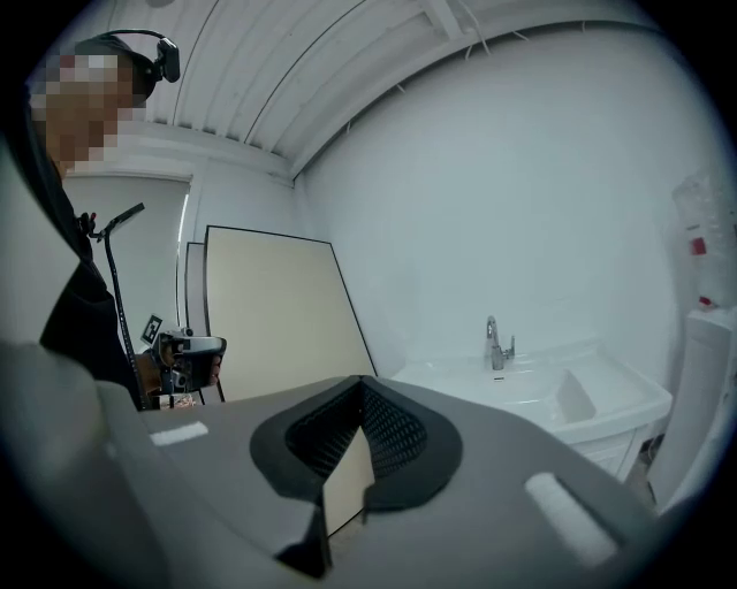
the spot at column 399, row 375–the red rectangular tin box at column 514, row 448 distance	not found
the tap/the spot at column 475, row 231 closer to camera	the tap
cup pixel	not in the image
